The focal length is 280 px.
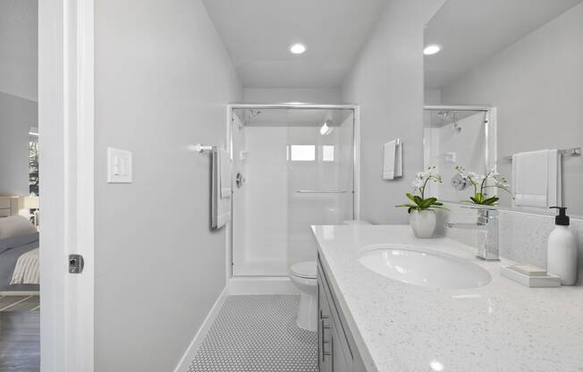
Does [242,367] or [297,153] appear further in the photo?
[297,153]

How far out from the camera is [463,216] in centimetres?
121

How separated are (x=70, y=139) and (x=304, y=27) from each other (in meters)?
2.14

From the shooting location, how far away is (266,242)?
332 cm

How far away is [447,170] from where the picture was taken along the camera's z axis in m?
1.32

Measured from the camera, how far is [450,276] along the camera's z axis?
3.16 feet

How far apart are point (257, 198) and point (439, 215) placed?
229 cm

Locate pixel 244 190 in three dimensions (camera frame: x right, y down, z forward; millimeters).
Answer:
(-545, 57, 3234)

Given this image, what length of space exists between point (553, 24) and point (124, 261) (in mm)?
1581

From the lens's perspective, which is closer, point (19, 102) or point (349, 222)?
point (19, 102)

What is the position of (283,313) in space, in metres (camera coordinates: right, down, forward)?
(-0.07, 1.08, 2.37)

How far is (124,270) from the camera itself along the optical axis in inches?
41.8

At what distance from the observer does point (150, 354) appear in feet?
4.10

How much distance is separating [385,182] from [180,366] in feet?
5.85

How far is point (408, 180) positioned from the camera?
1.74 meters

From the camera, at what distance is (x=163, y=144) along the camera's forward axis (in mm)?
1377

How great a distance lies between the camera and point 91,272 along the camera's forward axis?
2.80 ft

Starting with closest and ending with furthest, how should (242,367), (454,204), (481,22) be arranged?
(481,22), (454,204), (242,367)

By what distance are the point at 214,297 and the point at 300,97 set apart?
2792 millimetres

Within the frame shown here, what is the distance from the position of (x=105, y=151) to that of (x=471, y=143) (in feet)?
4.50

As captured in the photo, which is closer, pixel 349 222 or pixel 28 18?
pixel 28 18

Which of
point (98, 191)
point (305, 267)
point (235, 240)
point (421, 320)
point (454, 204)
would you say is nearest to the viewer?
point (421, 320)

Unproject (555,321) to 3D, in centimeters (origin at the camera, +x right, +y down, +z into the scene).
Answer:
(48, 25, 50)
